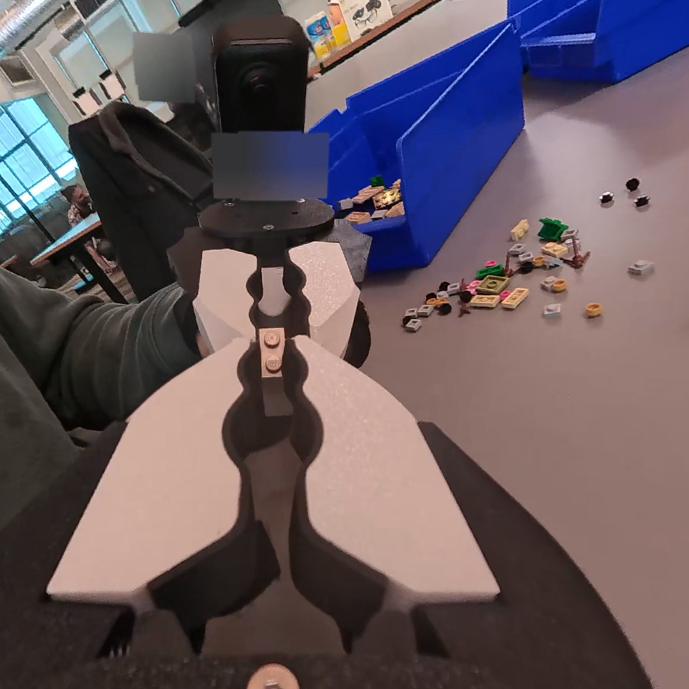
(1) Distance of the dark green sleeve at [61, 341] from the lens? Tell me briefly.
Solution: Maybe 381 mm.
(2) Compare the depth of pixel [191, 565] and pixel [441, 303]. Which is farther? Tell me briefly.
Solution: Pixel [441, 303], I'd say.
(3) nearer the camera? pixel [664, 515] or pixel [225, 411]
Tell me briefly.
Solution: That would be pixel [225, 411].
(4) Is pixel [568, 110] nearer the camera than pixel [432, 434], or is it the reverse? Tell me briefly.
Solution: The nearer one is pixel [432, 434].
